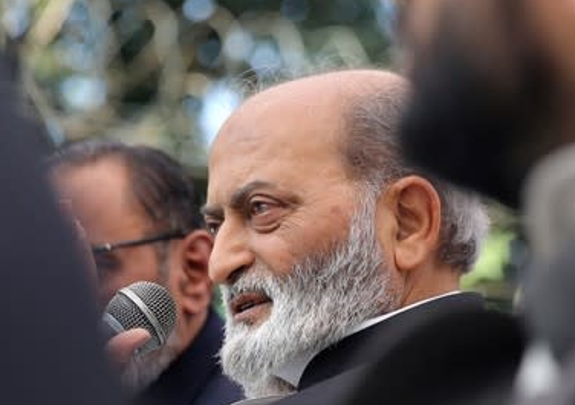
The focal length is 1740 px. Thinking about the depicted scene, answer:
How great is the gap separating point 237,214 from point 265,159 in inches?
5.9

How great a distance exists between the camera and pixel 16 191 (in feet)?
3.13

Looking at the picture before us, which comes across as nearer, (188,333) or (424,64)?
(424,64)

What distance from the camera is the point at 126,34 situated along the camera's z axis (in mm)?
18783

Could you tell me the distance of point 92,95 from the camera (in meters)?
15.0

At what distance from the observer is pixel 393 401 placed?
1.61m

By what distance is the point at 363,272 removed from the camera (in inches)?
158

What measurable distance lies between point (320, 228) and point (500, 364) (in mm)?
2404

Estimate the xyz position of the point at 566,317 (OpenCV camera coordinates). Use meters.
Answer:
(0.22, 0.09, 1.36)

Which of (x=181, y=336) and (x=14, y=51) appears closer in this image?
(x=181, y=336)

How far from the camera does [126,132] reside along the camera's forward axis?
13255 millimetres

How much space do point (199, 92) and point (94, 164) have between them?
10.1 m

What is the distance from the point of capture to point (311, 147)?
419 cm

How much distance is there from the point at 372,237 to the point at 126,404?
3.05 m

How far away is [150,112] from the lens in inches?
592

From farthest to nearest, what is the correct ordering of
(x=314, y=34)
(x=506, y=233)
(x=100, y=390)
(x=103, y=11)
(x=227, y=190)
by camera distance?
(x=314, y=34) → (x=103, y=11) → (x=506, y=233) → (x=227, y=190) → (x=100, y=390)

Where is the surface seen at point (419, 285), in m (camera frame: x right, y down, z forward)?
(0.31, 0.19, 4.11)

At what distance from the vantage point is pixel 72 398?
0.94 m

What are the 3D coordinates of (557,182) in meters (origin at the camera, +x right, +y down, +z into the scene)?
(0.22, -0.02, 1.45)

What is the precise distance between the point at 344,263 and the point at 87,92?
11.4m

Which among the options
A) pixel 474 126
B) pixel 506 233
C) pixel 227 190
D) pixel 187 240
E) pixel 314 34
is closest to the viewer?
pixel 474 126

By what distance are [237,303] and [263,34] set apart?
44.9ft

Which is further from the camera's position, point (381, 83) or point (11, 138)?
point (381, 83)
